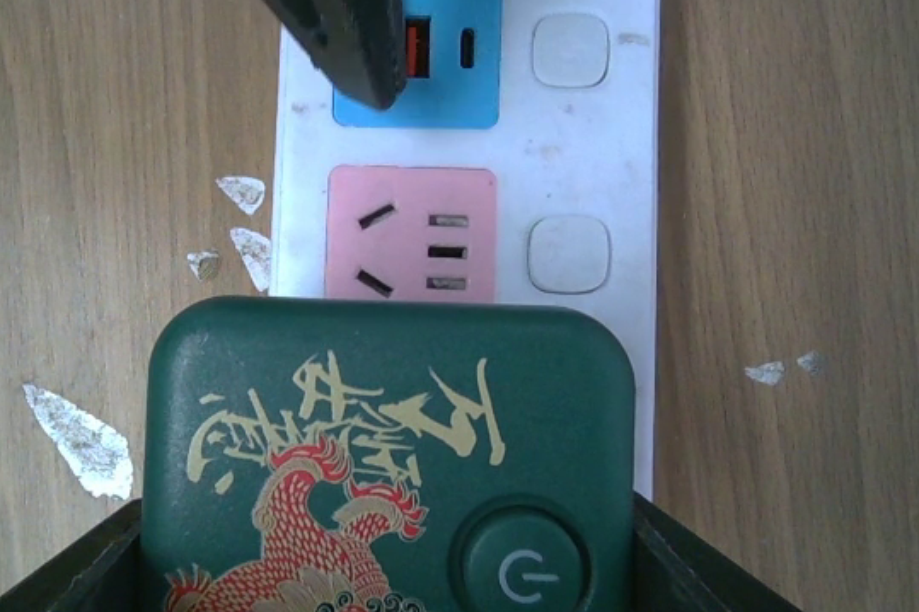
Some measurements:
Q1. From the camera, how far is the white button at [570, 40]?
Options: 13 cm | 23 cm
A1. 13 cm

